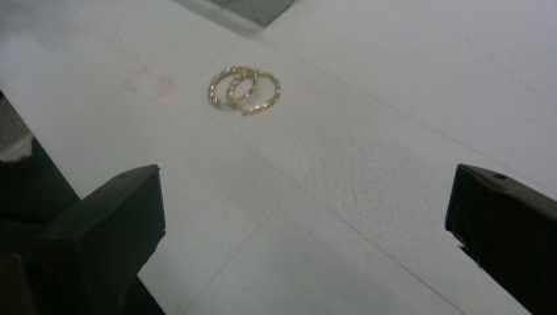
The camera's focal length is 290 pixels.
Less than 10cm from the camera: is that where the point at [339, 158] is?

no

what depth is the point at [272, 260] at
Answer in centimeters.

17.1cm from the camera.

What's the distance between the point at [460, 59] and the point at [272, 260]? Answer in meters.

0.212m

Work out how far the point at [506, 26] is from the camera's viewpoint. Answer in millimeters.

Estimated at 237mm.

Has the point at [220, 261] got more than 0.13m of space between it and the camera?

yes

